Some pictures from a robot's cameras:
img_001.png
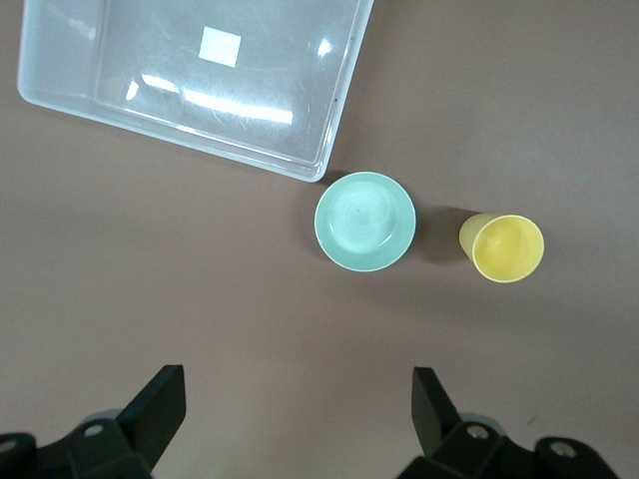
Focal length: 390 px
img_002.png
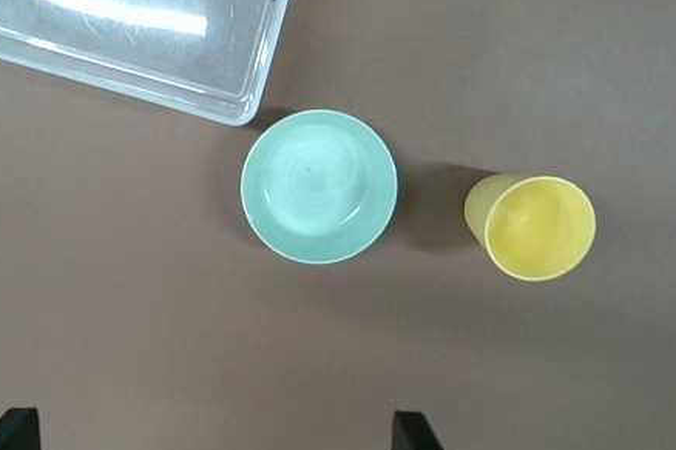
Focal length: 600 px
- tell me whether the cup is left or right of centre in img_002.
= right
